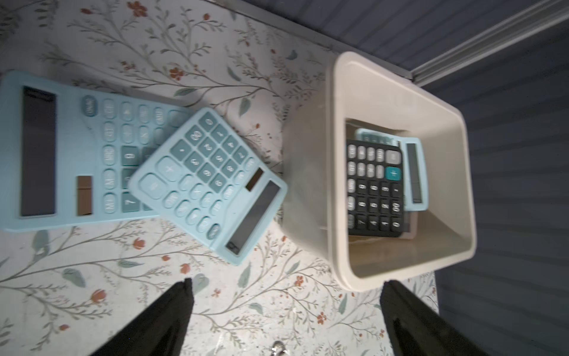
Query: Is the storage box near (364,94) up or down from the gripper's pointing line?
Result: Up.
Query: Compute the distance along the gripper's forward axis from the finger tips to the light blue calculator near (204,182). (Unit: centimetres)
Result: 13.6cm.
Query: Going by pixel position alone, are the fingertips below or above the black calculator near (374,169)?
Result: Below.
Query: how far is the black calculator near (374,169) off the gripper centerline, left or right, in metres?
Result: 0.120m right.
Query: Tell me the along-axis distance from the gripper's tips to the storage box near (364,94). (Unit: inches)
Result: 8.2in.
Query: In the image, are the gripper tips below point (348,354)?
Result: No.
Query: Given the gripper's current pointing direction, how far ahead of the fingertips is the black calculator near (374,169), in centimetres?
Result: 17.8cm.
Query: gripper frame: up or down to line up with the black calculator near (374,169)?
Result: Down.
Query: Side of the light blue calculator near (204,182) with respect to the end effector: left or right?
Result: Left.
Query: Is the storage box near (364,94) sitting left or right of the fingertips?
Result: Right.
